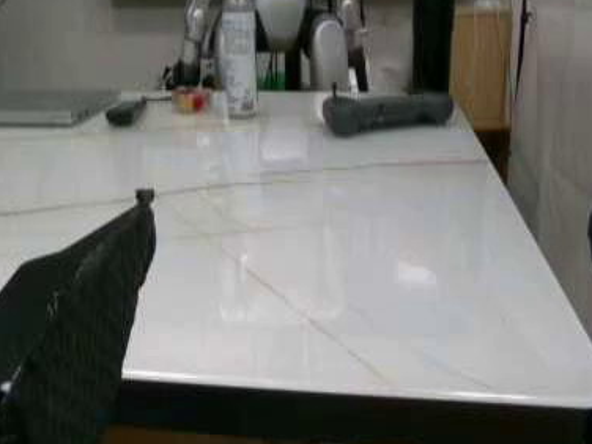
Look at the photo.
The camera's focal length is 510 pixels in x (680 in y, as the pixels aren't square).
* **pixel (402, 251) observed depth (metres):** 0.483
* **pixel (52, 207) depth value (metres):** 0.604
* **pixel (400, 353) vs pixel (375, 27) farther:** pixel (375, 27)
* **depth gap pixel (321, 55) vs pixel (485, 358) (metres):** 0.872
